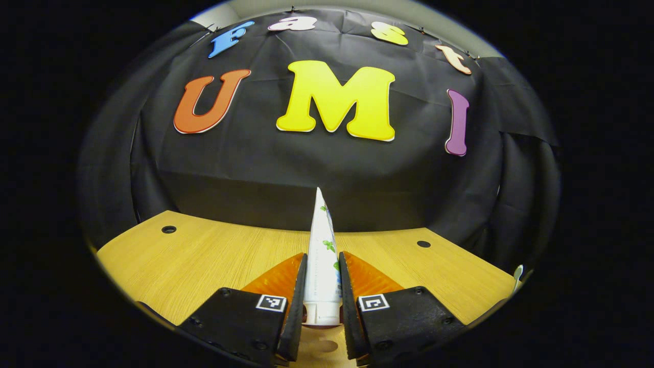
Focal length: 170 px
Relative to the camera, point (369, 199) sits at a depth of 490 millimeters.
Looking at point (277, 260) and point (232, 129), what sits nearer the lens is point (277, 260).
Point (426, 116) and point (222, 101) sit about 673 millimeters from each other.
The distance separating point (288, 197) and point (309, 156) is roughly 143 millimeters.
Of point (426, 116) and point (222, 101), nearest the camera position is point (222, 101).
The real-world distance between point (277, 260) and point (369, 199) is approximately 329 millimeters.
